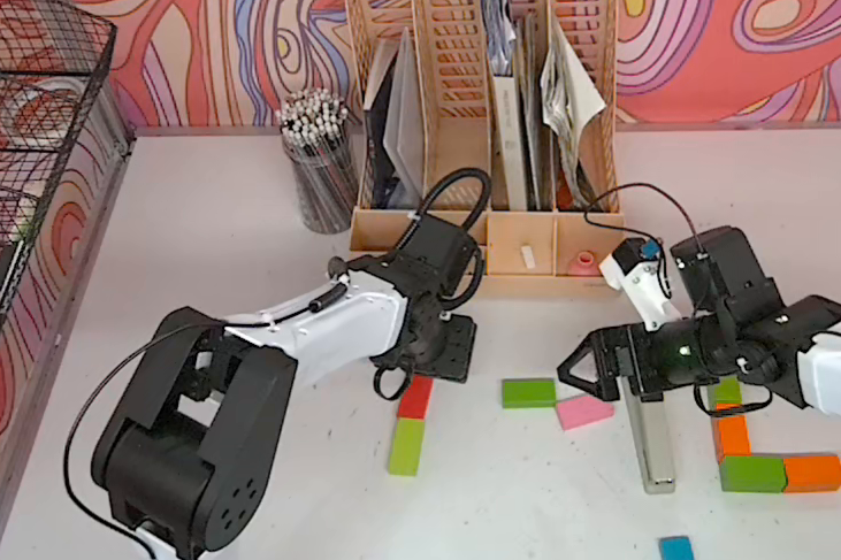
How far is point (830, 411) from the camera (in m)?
0.618
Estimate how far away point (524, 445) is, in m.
0.934
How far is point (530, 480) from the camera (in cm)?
90.6
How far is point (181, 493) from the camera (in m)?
0.500
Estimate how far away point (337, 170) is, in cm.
103.7
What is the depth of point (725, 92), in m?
1.229
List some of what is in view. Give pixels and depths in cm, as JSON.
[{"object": "dark green block near organizer", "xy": [739, 475], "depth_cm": 90.2}, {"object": "green block", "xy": [517, 391], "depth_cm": 95.9}, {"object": "pink wooden block", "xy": [574, 414], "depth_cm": 94.0}, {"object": "beige desk organizer", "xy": [494, 99], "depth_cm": 87.6}, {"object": "clear cup of pencils", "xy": [319, 133], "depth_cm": 97.5}, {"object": "black white stapler", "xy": [652, 419], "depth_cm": 90.6}]
